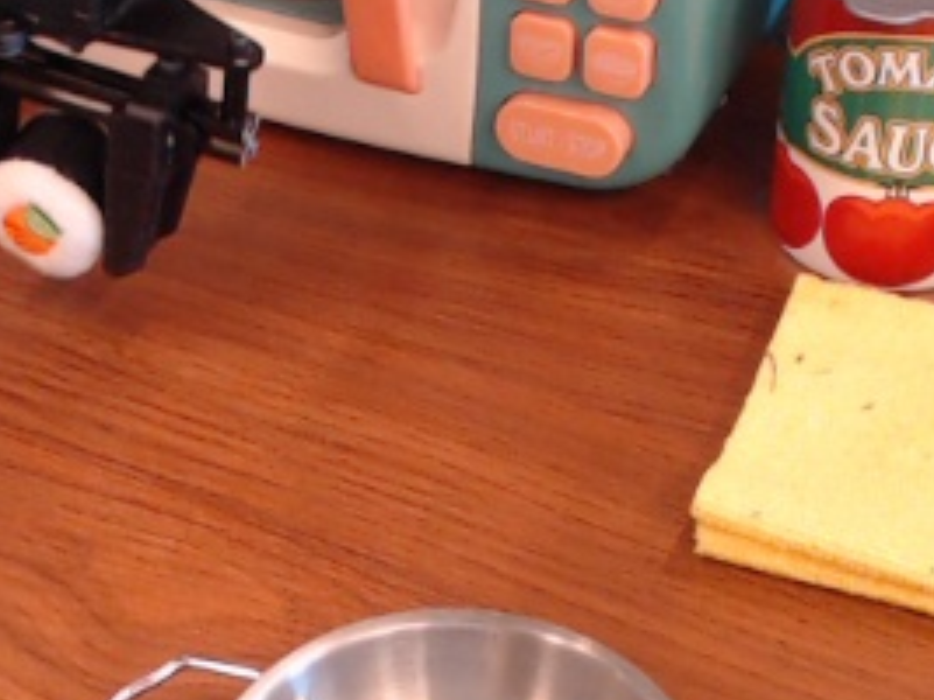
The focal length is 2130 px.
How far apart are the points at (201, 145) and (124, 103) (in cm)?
2.1
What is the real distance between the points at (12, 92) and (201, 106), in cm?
4.9
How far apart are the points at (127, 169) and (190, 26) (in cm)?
3.7
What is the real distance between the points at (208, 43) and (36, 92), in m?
0.05
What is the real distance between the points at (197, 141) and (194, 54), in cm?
2.4
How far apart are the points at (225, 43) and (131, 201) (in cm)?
4.6
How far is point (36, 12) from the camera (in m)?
0.50
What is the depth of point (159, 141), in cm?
50.8
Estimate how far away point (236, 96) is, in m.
0.51
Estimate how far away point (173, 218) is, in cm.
55.0
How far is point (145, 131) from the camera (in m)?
0.51
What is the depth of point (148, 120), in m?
0.51
